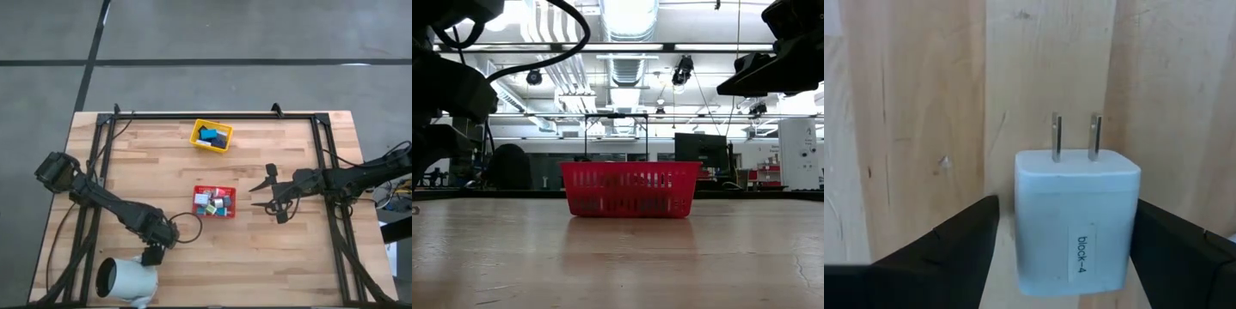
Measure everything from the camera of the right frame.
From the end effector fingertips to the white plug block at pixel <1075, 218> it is 3.2 cm.
